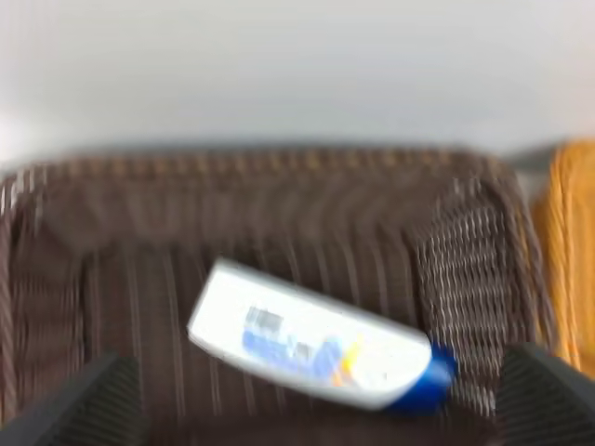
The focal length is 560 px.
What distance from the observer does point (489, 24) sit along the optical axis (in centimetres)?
29.4

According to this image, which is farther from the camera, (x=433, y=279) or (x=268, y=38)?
(x=433, y=279)

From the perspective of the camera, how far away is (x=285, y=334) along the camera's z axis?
0.376 m

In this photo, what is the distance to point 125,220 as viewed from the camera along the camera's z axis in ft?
1.157

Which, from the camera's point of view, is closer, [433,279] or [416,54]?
[416,54]

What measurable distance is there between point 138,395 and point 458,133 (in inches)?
12.66

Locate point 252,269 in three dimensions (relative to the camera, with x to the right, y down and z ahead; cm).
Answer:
(-3.7, 3.2, 41.2)

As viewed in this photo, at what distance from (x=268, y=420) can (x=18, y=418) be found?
31.3 cm

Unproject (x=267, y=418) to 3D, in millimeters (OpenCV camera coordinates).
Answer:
(-24, 131, 388)

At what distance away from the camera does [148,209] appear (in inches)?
13.54

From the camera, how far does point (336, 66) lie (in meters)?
0.307

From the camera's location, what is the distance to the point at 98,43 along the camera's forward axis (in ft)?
0.870

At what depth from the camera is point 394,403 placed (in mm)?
392

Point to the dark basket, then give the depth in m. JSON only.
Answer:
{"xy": [465, 261], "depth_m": 0.402}

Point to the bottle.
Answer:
(317,340)

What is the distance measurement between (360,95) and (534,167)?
0.199 metres

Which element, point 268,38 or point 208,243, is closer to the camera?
point 268,38

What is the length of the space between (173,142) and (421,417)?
0.828 ft

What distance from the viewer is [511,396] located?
0.115 meters
